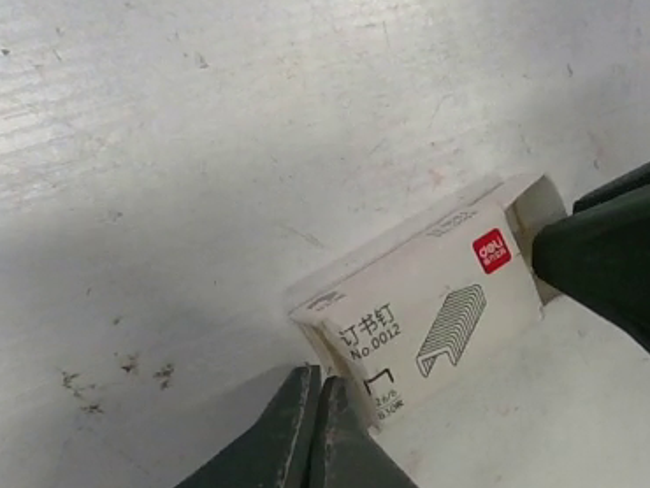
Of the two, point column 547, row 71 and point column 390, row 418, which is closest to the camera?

Point column 390, row 418 is the nearer one.

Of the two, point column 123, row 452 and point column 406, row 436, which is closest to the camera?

Point column 123, row 452 is the nearer one.

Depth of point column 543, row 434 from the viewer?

It's roughly 187 millimeters from the lens.

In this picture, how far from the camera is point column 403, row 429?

About 169 millimeters.

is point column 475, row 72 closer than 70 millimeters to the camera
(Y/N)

N.

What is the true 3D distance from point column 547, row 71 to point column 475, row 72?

23 millimeters or so.

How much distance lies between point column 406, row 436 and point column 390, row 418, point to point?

Close to 26 millimeters.

